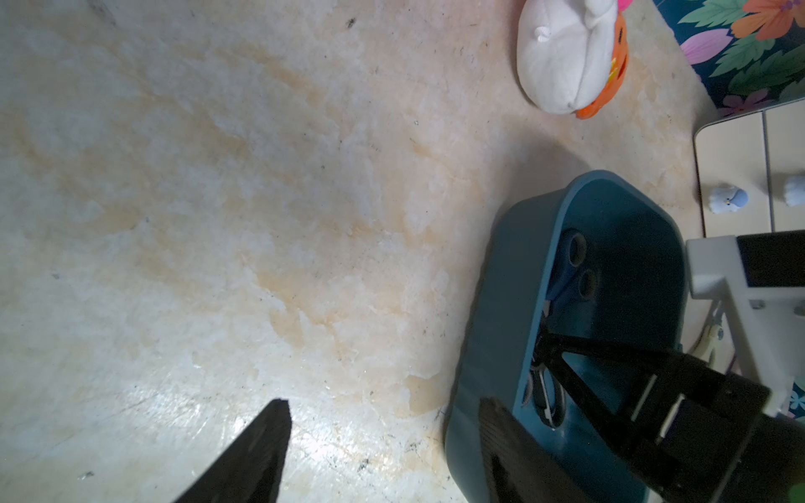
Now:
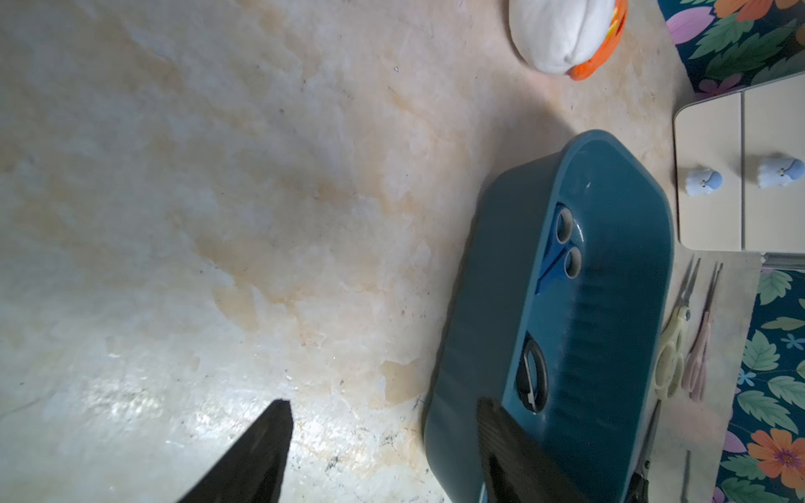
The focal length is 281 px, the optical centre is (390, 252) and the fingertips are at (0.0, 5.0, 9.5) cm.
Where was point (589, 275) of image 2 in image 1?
[604, 295]
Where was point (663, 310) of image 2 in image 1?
[681, 327]
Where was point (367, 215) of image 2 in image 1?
[392, 247]
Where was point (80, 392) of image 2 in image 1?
[173, 394]
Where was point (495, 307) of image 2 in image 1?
[507, 329]
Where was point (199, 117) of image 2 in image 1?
[261, 178]
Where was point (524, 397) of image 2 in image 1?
[541, 413]
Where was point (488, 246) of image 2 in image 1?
[501, 273]
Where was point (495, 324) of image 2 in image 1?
[507, 344]
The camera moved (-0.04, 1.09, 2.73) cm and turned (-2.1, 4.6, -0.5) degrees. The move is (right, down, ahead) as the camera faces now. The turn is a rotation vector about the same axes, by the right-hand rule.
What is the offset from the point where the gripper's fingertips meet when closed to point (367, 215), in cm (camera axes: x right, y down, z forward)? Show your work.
Same point in image 1: (392, 247)
Lens distortion: small, but non-square pixels can throw off triangulation
Depth by eye ≈ 16.9 cm
Right of the camera = (x - centre x) × depth / focal length = (367 - 390) × 16.9 / 281 = -1.4 cm
Down from the camera = (y - centre y) × depth / focal length = (215 - 252) × 16.9 / 281 = -2.2 cm
Offset = (right, down, depth) - fingertips = (-1.4, -2.2, 16.9) - (0.0, 5.0, 9.5) = (-1.4, -7.2, 7.4) cm
Would closing now pinch that exact spot? no
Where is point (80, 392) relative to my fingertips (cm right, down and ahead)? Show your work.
Same point in image 1: (173, 394)
Lens distortion: small
Corrected for the turn = (173, 394) rotated by (2.1, -4.6, 0.5) degrees = (138, 388)
Disparity in x = 138 - 80 = 58 px
Pixels from centre = 138 - 390 = -252 px
Depth = (focal length × move right - pixels from centre × move ahead) / disparity = (281 × (-0.04) - (-252) × 2.73) / 58 = (-11.24 - (-687.96)) / 58 = 676.72 / 58 = 11.7 cm
Right of the camera ≈ -13.0 cm
Down from the camera ≈ 5.5 cm
Offset = (right, down, depth) - fingertips = (-13.0, 5.5, 11.7) - (0.0, 5.0, 9.5) = (-13.0, 0.5, 2.2) cm
Would closing now pinch that exact spot? no
